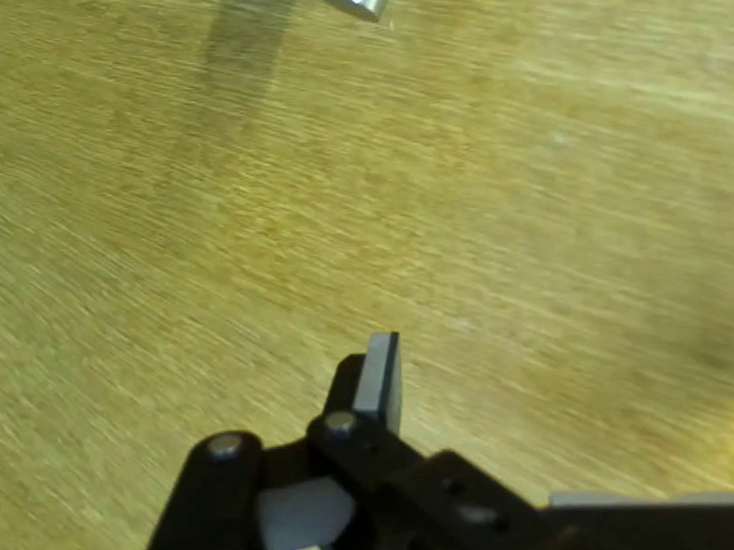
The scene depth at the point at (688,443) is 6.4 in.
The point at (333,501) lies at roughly 4.4 in from the camera.
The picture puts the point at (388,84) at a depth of 9.0 in.
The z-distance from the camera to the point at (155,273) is 11.4 in.
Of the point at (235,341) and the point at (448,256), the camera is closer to the point at (448,256).
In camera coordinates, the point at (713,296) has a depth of 6.3 in.
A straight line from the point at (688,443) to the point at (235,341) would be 6.7 in long.
